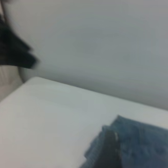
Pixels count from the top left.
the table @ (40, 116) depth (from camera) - 970mm
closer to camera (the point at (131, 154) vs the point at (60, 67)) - The point at (131, 154)
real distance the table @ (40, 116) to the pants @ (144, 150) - 451mm
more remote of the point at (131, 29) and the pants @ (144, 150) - The point at (131, 29)
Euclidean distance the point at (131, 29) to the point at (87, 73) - 330mm
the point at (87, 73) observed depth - 1075mm
